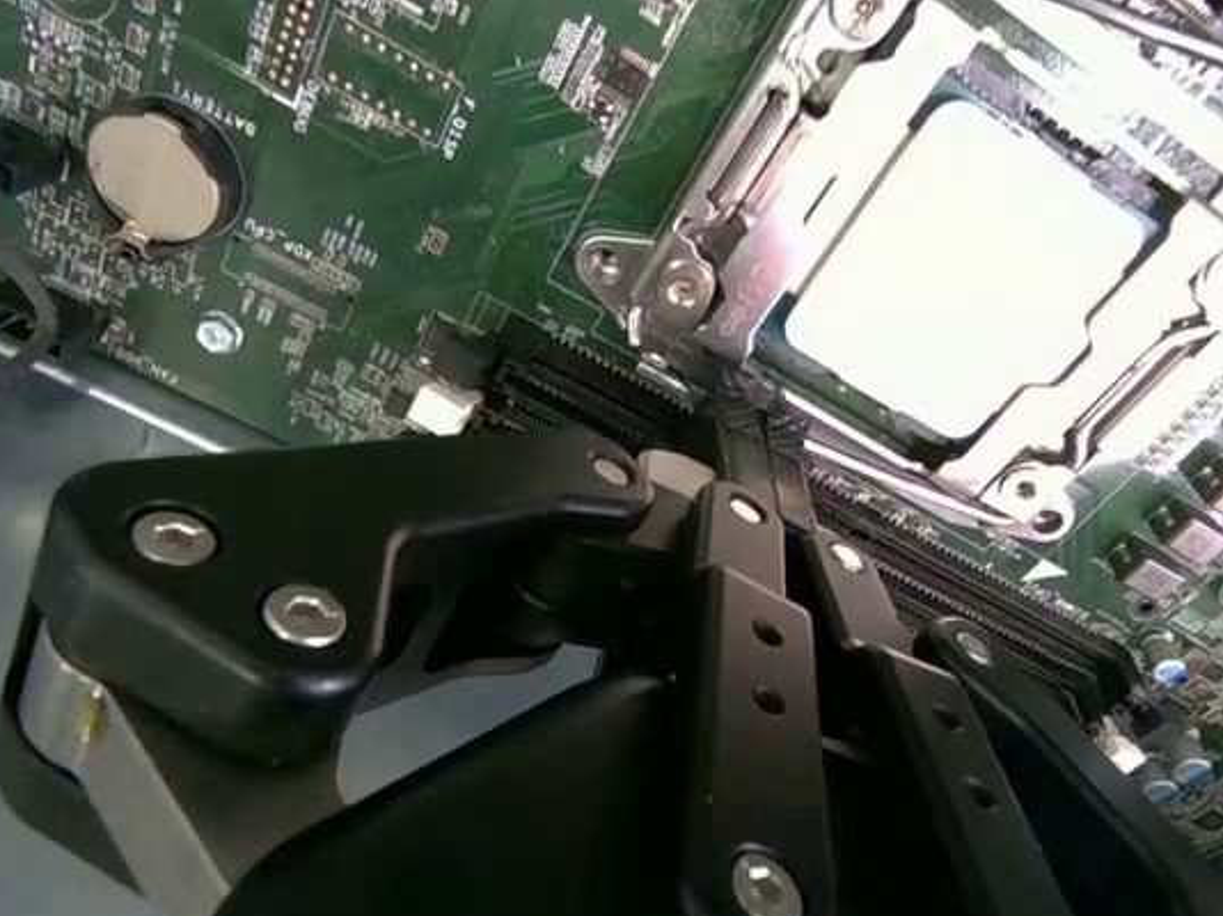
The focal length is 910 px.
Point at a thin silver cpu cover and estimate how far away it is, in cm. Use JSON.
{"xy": [953, 298], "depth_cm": 13.8}
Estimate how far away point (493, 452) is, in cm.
10.4
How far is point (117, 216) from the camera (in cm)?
14.1
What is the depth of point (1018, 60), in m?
0.12
